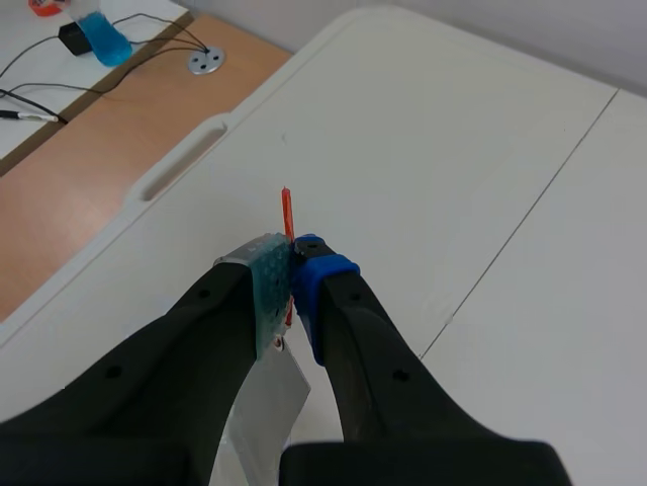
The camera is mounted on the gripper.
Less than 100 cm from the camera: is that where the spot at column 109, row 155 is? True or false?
True
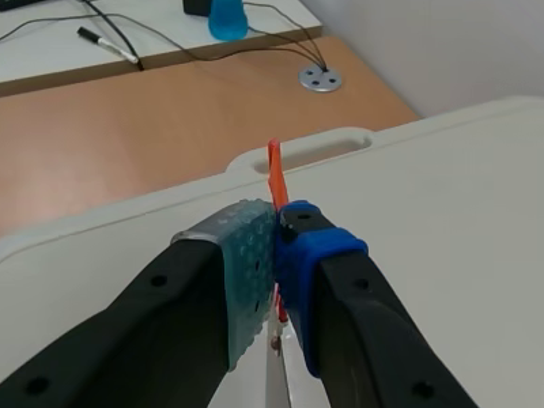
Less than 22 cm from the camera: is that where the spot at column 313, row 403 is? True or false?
False
